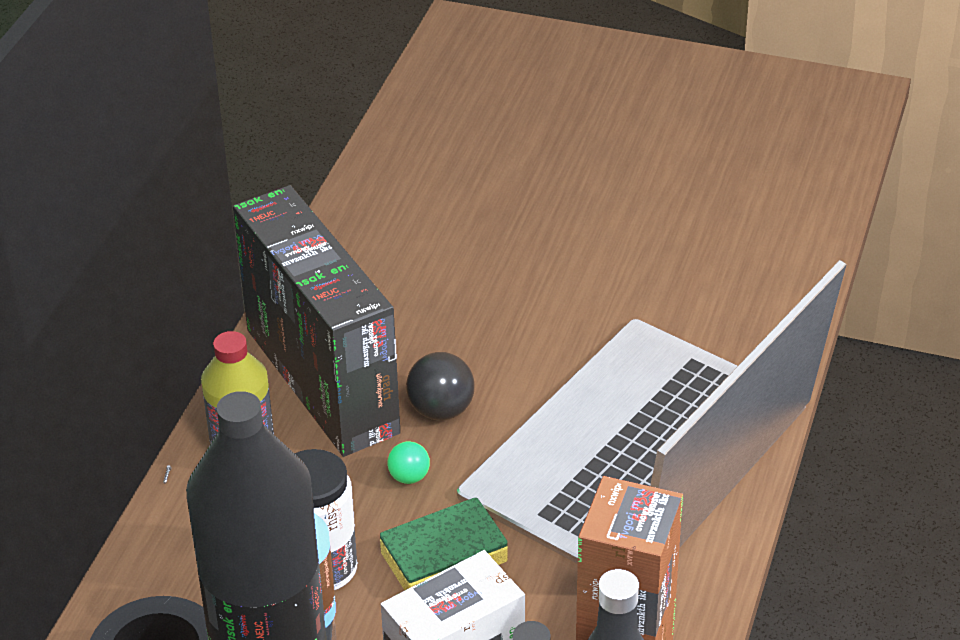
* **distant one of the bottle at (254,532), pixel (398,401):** Pixel (398,401).
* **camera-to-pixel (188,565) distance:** 1.96 m.
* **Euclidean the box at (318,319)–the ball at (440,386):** 0.15 m.
